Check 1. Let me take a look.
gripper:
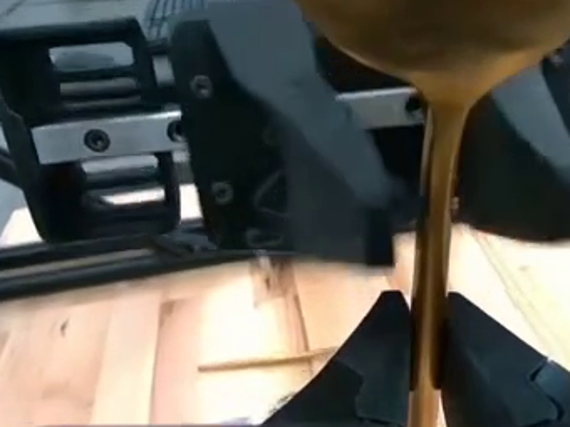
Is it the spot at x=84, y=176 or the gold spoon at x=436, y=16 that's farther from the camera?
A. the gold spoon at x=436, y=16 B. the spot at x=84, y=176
B. the spot at x=84, y=176
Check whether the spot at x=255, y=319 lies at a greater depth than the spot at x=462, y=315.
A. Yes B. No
A. Yes
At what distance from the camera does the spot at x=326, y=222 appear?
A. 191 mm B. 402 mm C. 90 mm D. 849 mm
C. 90 mm
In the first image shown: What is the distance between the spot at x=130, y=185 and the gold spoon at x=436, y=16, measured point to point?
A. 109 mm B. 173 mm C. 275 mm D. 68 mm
A. 109 mm
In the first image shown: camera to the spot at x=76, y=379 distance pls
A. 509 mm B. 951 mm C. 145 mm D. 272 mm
A. 509 mm
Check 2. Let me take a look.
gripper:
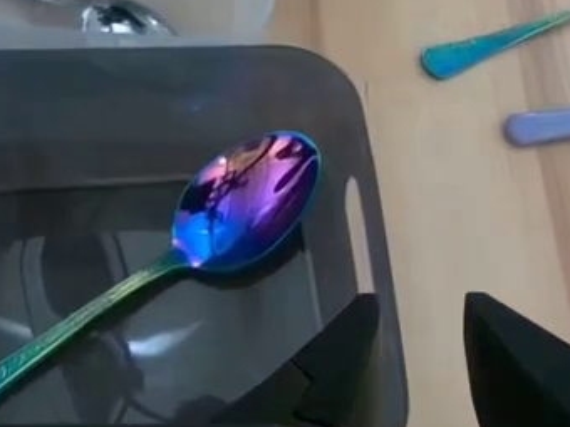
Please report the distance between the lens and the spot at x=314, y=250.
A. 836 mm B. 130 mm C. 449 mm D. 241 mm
D. 241 mm
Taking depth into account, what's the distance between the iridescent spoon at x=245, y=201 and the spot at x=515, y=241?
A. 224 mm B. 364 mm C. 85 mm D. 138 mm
D. 138 mm
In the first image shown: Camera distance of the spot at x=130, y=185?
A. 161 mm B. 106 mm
A. 161 mm
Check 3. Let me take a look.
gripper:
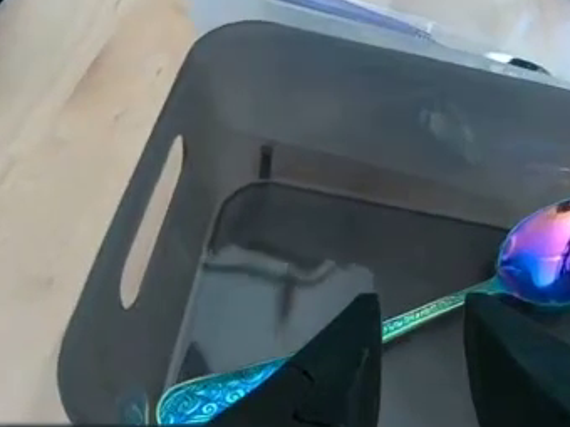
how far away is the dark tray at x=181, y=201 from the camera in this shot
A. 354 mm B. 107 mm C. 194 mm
C. 194 mm
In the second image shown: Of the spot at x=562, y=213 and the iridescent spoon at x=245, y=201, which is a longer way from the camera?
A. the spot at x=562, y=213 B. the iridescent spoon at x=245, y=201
A. the spot at x=562, y=213
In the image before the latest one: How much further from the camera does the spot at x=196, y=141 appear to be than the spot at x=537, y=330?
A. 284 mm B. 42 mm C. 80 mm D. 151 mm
D. 151 mm
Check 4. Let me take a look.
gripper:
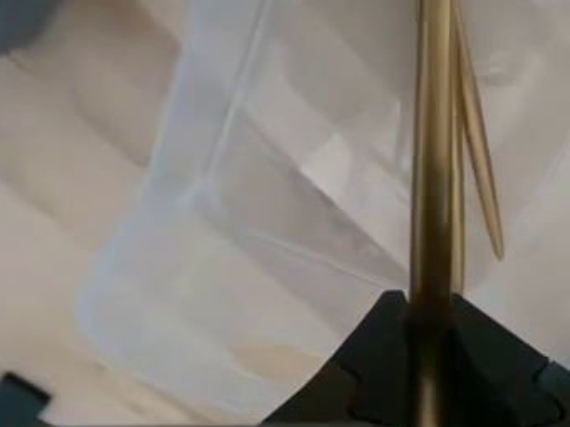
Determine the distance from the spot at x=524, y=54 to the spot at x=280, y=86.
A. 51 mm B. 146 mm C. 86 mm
C. 86 mm
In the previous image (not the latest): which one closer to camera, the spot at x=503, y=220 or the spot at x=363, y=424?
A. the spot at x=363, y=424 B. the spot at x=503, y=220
A. the spot at x=363, y=424
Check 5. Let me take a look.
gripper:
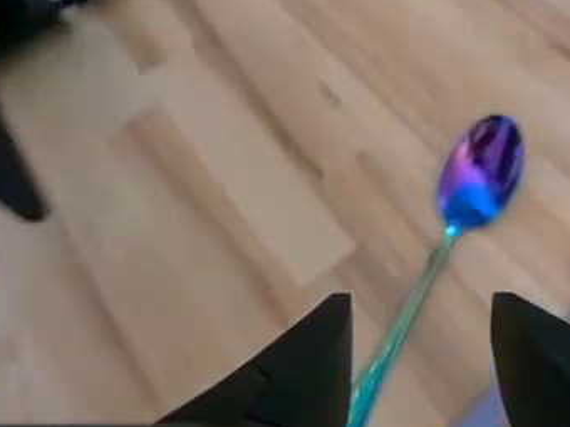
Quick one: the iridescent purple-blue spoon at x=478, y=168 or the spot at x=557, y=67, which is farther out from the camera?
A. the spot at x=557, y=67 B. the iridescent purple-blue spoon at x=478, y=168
A. the spot at x=557, y=67
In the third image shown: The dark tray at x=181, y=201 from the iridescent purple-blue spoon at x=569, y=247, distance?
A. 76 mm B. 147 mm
B. 147 mm
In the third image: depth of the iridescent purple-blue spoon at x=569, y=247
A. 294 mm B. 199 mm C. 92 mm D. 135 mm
B. 199 mm
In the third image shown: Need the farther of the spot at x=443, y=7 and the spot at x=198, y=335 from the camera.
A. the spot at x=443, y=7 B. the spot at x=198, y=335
A. the spot at x=443, y=7
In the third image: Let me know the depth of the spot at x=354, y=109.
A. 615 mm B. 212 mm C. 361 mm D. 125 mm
B. 212 mm
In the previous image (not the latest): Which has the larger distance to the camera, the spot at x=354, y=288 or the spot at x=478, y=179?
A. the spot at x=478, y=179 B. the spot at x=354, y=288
B. the spot at x=354, y=288
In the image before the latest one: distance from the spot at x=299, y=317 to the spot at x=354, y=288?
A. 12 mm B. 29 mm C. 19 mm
B. 29 mm
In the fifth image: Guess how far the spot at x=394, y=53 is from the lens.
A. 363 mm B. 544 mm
A. 363 mm
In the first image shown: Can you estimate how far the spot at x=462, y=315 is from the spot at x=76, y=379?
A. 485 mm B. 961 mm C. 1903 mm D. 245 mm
A. 485 mm
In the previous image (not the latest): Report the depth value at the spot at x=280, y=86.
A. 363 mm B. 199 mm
B. 199 mm
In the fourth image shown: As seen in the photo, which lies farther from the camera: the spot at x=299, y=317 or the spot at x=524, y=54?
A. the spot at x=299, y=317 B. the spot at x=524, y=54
A. the spot at x=299, y=317
